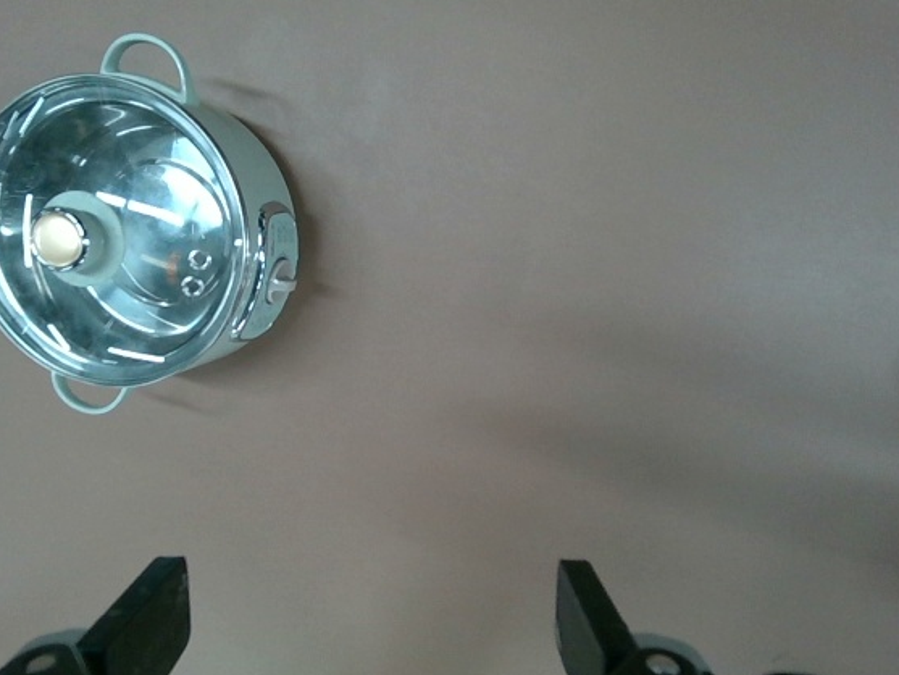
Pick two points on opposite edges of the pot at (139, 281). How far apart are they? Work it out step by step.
True size ≈ 24.3 cm
Edges: (43, 84), (204, 362)
Size in the image = √((204 − 43)² + (362 − 84)²) = 321 px
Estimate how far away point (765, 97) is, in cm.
53.3
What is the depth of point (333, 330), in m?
0.624
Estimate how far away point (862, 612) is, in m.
0.615
